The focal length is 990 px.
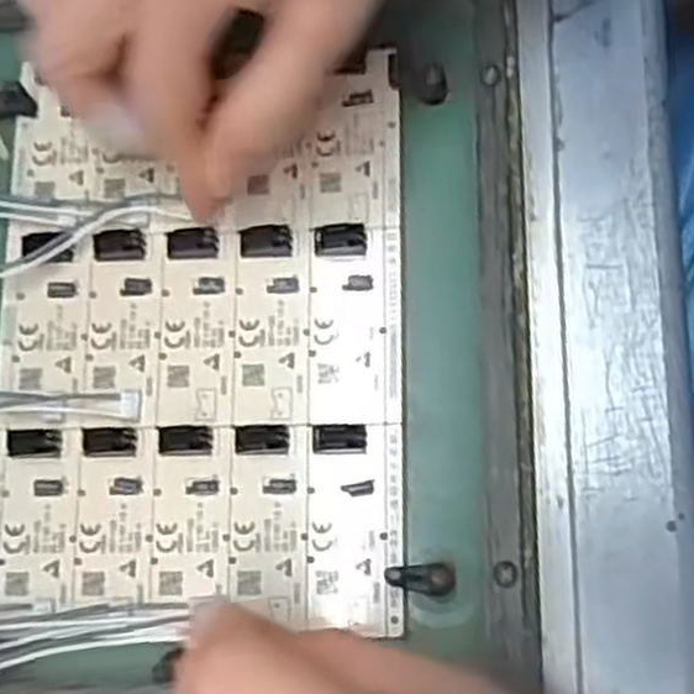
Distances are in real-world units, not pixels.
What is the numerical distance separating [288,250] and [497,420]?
0.088 m

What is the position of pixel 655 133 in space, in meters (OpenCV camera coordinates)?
(0.098, -0.067, 0.317)

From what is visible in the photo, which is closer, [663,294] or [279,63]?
[279,63]

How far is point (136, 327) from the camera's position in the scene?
32.2cm

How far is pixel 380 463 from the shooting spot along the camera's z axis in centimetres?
30.5

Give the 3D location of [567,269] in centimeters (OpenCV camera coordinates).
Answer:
(6.9, -2.4, 30.7)

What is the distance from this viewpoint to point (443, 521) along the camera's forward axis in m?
0.297

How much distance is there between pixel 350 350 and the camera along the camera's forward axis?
12.39 inches

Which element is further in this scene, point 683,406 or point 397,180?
point 397,180

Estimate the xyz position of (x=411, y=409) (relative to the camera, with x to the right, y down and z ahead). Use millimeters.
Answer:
(20, 20, 309)

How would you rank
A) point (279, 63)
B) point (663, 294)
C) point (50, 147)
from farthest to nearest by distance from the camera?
point (50, 147) > point (663, 294) > point (279, 63)

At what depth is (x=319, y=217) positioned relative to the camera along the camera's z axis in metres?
0.327

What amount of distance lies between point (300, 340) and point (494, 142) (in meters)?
0.089

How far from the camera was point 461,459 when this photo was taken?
30.0 centimetres

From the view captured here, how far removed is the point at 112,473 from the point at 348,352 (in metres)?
0.083

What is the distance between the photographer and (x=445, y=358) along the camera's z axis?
1.022 ft

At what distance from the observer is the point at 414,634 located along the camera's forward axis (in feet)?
0.948

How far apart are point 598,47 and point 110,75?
0.155 meters

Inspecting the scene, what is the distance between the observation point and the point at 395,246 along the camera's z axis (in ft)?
1.065

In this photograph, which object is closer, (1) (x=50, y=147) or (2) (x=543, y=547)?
(2) (x=543, y=547)

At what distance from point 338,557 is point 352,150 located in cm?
13.4

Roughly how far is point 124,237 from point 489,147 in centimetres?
12.2

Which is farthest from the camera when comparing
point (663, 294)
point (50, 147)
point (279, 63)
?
point (50, 147)
